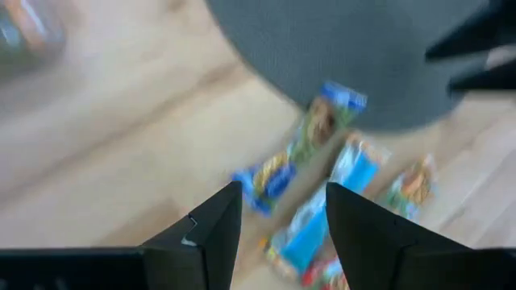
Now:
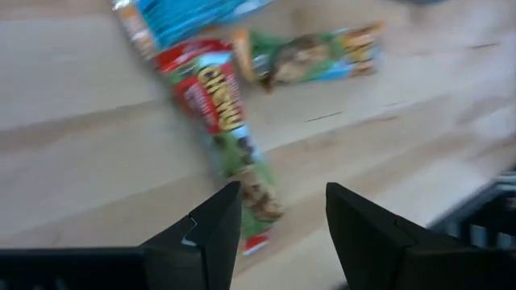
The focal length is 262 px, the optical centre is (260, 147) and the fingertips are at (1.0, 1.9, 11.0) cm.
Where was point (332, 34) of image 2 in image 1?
[393, 191]
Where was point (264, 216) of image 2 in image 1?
out of view
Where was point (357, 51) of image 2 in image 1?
[416, 195]
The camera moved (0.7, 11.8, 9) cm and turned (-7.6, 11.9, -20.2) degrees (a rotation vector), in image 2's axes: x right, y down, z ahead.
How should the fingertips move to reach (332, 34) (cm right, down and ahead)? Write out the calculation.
Match in image 1: (393, 191)
Lens distortion: small
Without the rotation = (393, 191) rotated by (7.6, -11.9, 20.2) degrees = (314, 185)
Shift in y = 185 - 34 = 151 px
Pixels from centre = 185 - 147 = 38 px
Depth = (focal length × move down - pixels from centre × move ahead) / shift = (262 × 11.8 - 38 × 9) / 151 = (3091.6 - 342) / 151 = 2749.6 / 151 = 18.2 cm
Right of the camera ≈ 5.1 cm
Down from the camera ≈ -8.0 cm
From the fingertips = (right, down, depth) - fingertips = (5.1, -8.0, 18.2) - (1.0, 1.9, 11.0) = (4.1, -9.9, 7.2) cm
Between the fingers? no
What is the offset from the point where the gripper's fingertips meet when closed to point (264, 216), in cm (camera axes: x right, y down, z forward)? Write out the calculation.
Match in image 1: out of view, so can't triangulate
Estimated depth ≈ 15.7 cm
Right of the camera = (x - centre x) × depth / focal length = (264 - 260) × 15.7 / 262 = 0.2 cm
Down from the camera = (y - centre y) × depth / focal length = (216 - 147) × 15.7 / 262 = 4.1 cm
From the fingertips = (right, down, depth) - fingertips = (0.2, 4.1, 15.7) - (1.0, 1.9, 11.0) = (-0.8, 2.2, 4.7) cm
Between the fingers? no
